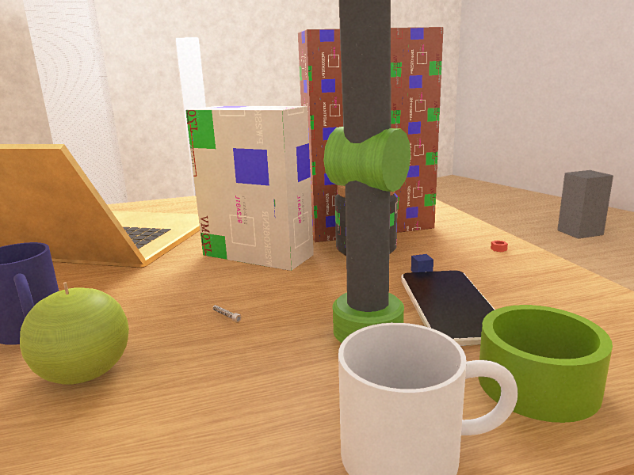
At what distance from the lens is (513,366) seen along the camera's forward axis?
0.354 metres

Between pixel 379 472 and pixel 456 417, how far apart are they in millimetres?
56

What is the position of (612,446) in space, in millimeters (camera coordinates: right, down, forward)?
(199, 141, 328)

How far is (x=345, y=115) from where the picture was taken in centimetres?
40.2

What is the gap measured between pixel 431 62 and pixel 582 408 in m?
0.511

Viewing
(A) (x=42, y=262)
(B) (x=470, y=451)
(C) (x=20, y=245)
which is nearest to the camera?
(B) (x=470, y=451)

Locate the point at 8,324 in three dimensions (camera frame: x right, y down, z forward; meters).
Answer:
(-0.302, 0.085, 0.476)

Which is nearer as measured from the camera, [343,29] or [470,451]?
[470,451]

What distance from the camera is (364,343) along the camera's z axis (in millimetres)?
337

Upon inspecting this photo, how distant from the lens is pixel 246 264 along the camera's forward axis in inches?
26.10

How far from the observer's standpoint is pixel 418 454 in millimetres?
282

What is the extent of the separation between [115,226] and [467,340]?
0.431m

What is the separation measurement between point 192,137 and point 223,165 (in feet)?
0.194

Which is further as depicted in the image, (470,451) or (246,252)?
(246,252)

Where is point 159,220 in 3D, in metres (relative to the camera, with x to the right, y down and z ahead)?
(-0.271, -0.029, 0.840)

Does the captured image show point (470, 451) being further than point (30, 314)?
No

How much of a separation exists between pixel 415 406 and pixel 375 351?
0.246ft

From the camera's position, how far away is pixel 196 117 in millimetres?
631

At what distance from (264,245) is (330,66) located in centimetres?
25.9

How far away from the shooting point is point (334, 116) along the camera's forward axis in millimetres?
686

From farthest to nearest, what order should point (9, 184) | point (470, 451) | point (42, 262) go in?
1. point (9, 184)
2. point (42, 262)
3. point (470, 451)

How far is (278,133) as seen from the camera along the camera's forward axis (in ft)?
1.907

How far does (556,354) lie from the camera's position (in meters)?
0.416
